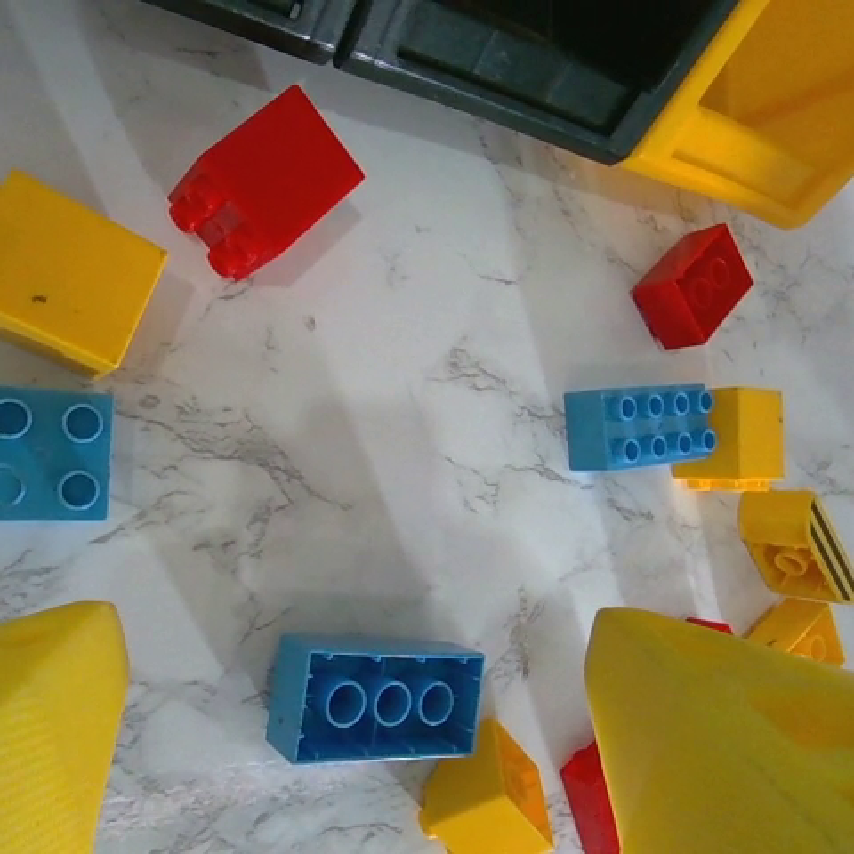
Query: Suppose the picture is reflected across a vertical line. Would the blue brick at (374, 698) then sit to the right or left of the yellow brick at (801, 545)?
Result: right
Query: If the image is given a quarter turn clockwise, would the yellow brick at (801, 545) end up below or above the blue brick at (374, 698)?
Result: below
Query: Turn the image a quarter turn counterclockwise. Which of the blue brick at (374, 698) or the yellow brick at (801, 545) would then be further left?
Result: the yellow brick
Query: If the lens is focused on the blue brick at (374, 698), should I tell the photographer to turn the focus nearer or farther to sharpen the yellow brick at (801, 545)?
Result: farther
